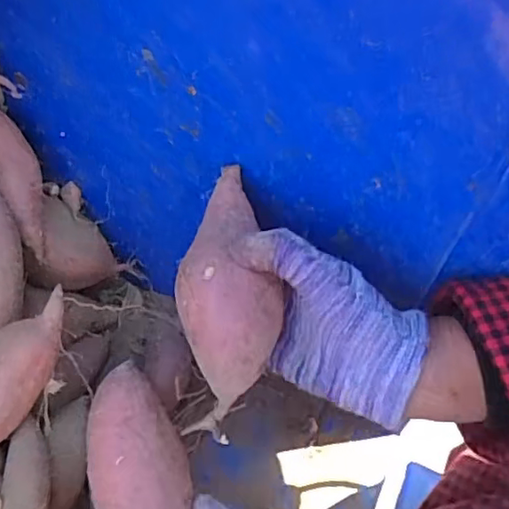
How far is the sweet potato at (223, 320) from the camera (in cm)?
34.1
